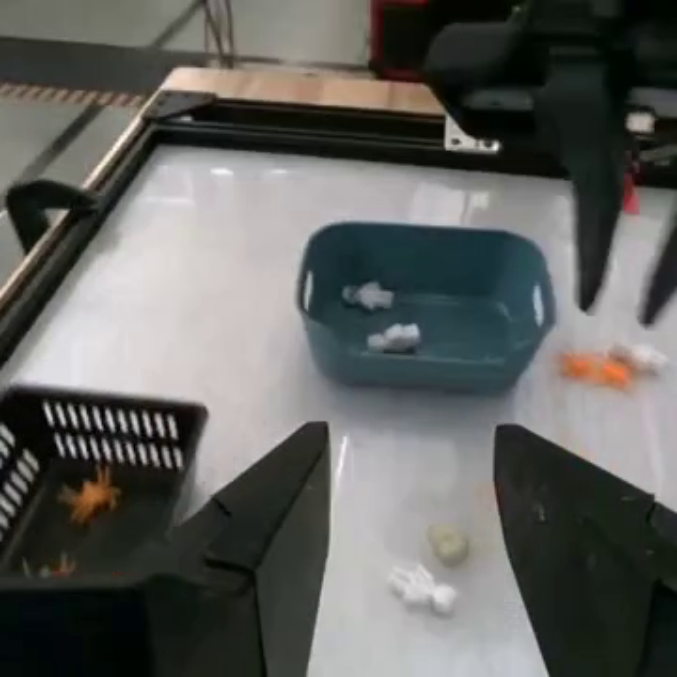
**Question:** Measure the gap from the fingertips to the blue-grey bin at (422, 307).
**Answer:** around 33.2 cm

